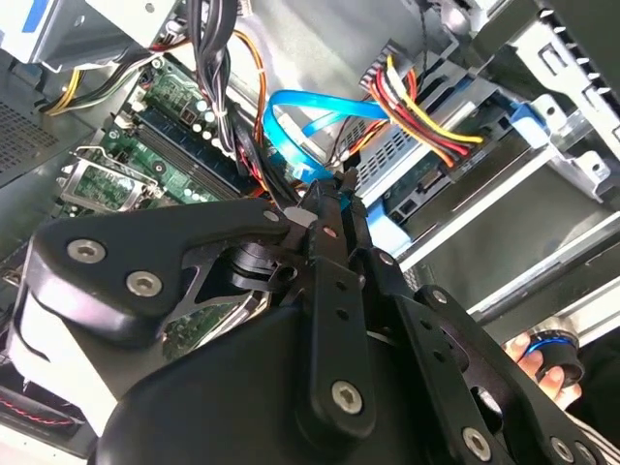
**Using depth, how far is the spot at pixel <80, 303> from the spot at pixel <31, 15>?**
5.1 inches.

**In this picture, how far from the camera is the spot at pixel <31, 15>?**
5.3 inches.

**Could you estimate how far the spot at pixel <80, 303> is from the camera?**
2.5 inches.

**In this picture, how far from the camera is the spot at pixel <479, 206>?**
7.2 inches.

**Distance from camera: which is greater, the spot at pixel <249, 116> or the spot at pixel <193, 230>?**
The spot at pixel <249, 116>.

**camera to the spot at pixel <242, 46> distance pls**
11.1 inches.

